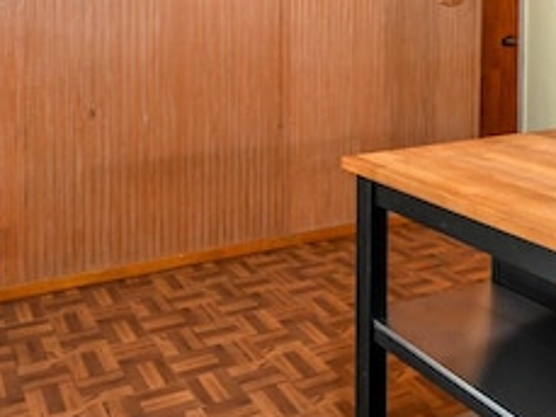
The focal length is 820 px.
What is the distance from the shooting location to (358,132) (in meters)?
4.42

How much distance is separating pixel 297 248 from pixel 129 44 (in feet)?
4.37

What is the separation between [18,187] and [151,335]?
0.96 m

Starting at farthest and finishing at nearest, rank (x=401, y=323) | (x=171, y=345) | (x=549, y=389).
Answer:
(x=171, y=345) > (x=401, y=323) > (x=549, y=389)

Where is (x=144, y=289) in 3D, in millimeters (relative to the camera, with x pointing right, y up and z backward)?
(-580, -354, -3802)

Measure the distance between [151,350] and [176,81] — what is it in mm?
1365

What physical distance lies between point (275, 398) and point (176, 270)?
146 centimetres

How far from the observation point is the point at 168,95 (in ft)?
12.8

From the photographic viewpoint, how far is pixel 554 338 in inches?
68.7

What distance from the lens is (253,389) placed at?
9.08ft

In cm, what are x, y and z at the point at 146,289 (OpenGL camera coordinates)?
(-57, -35, -380)

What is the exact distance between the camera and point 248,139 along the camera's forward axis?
4.14 metres

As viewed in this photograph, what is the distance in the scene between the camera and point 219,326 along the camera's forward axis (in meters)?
3.33

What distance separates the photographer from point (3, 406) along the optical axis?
277 cm

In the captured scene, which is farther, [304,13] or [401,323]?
[304,13]

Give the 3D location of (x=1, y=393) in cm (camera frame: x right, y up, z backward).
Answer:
(-89, -60, -285)

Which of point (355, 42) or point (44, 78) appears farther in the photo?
point (355, 42)

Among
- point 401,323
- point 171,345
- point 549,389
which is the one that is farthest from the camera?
point 171,345

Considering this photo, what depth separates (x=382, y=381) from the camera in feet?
6.21

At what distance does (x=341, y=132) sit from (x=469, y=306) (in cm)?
251

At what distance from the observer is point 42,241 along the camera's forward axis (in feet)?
12.4

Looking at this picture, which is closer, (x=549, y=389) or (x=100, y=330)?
(x=549, y=389)

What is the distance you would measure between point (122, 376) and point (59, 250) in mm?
1078
